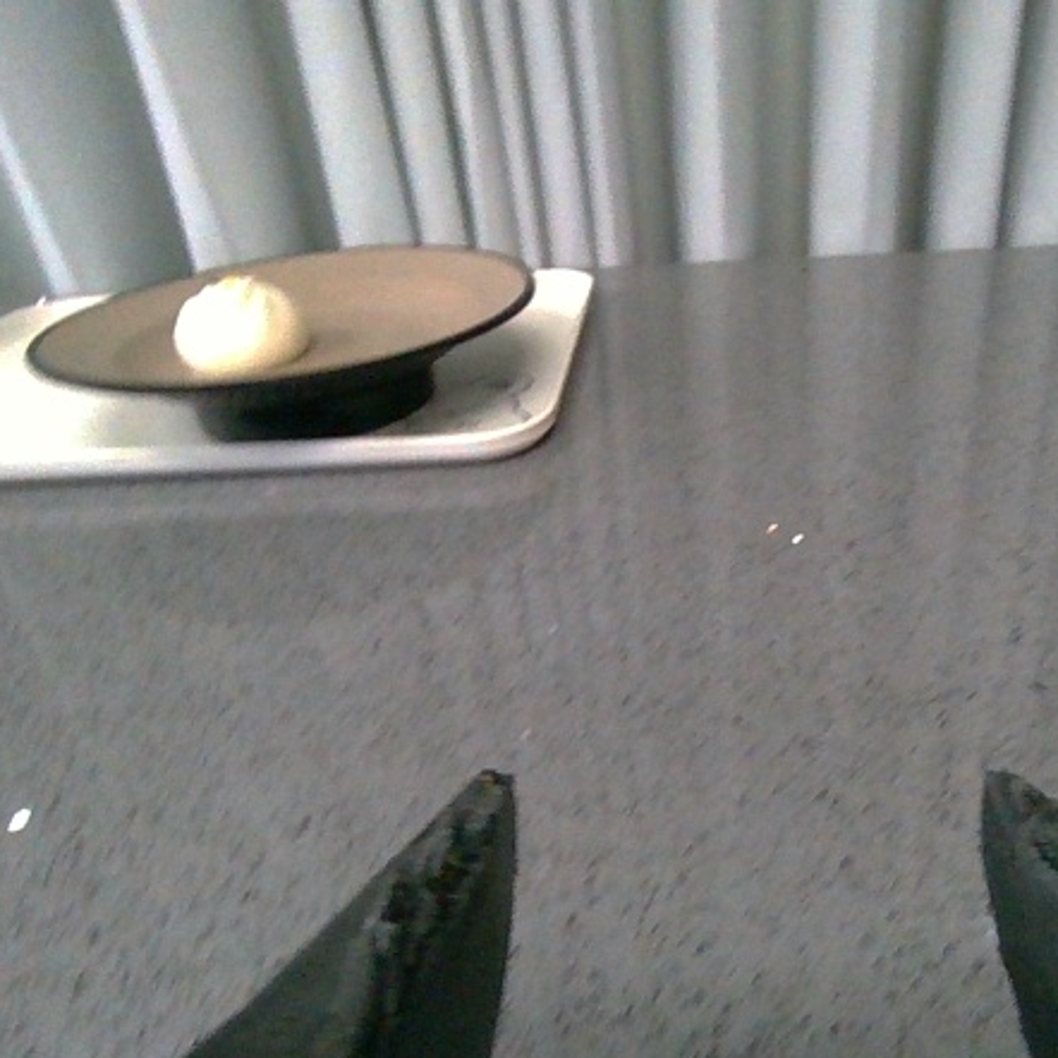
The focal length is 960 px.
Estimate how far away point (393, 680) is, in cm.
28.0
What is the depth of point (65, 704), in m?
0.28
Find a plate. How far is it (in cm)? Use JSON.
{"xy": [381, 309], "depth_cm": 50.7}
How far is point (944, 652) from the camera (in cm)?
27.7
